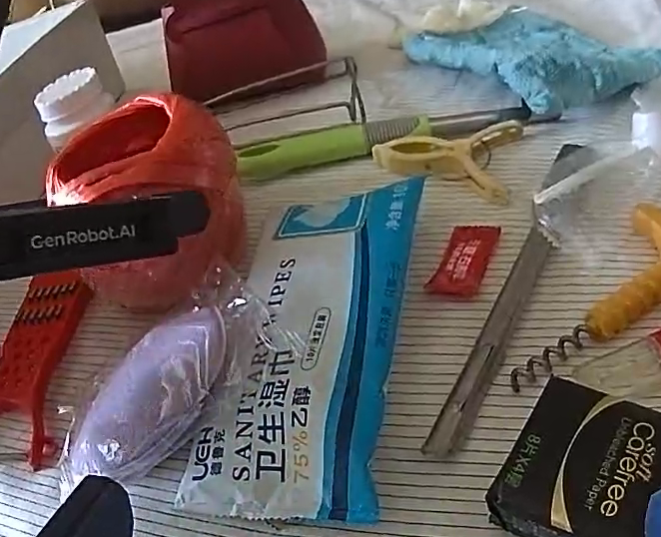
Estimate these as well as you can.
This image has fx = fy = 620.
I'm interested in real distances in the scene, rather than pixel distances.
What's the length of the vector from the spot at (x=442, y=162) to the spot at (x=639, y=468)? Tell me briefly.
Answer:
~0.210 meters
Estimate depth: the spot at (x=562, y=260). Tell me briefly.
Answer:
Looks like 0.267 meters.
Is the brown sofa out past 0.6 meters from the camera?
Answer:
I can't spot any brown sofa.
At which pixel can you see the ball, and how far away, in m?
Answer:
(x=179, y=146), 0.268 meters
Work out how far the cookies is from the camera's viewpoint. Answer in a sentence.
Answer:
I don't see any cookies in this image.
